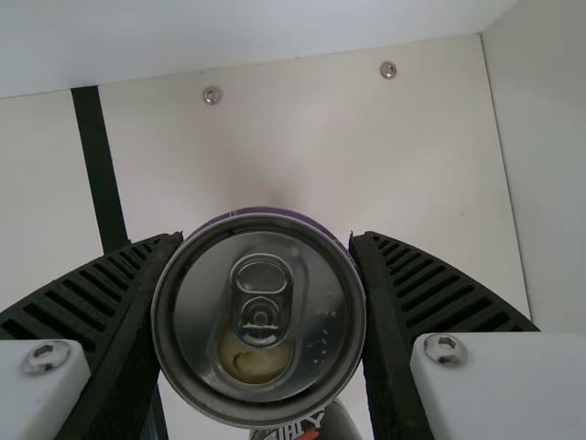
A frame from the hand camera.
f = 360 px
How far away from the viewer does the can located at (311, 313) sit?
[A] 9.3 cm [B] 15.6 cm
A
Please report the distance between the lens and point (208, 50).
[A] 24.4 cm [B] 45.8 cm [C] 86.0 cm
A
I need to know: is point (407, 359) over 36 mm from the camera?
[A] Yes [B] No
A
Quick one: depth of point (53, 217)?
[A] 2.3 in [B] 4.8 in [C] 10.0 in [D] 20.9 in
C
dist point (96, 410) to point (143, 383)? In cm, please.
2.2 cm
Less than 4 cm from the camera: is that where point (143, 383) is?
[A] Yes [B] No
B
